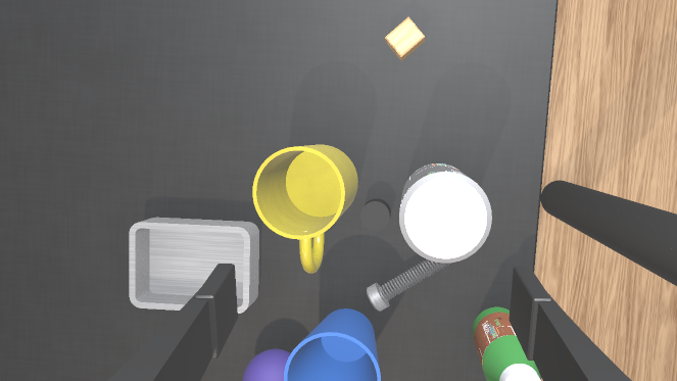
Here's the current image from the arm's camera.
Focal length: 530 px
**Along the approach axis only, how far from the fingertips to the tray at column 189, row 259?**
approximately 31.4 cm

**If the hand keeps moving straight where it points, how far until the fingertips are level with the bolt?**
approximately 28.3 cm

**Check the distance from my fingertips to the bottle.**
approximately 26.5 cm

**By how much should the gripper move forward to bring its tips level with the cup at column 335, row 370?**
approximately 27.1 cm

